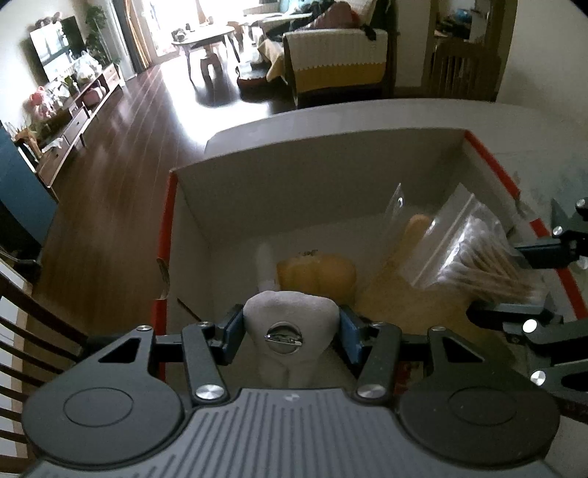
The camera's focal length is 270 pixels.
Q: depth from camera for the white tooth toy at [290, 324]
Use a full sentence.
A: The distance between the lens and the white tooth toy at [290, 324] is 0.120 m.
Q: what depth is the point at [197, 44] at
Use a full sentence.
A: The camera is separated from the point at [197, 44] by 2.067 m.
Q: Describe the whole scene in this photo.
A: Black gripper jaws are around a smooth white object with a shiny metal oval on it, above an open white box with red edges. Inside the box are tan items and a clear plastic bag. Behind it is a room with a dark wooden floor, chairs, a small table and a screen on a low unit.
Q: Range to the box at [331, 184]? Use a full sentence.
A: The distance from the camera to the box at [331, 184] is 0.245 m.
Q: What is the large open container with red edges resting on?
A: A pale table
Q: What's the distance from my viewpoint to the spot at [478, 254]? Use a full sentence.
A: From the lens, the spot at [478, 254] is about 0.139 m away.
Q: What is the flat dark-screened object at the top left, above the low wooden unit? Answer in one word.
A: Television
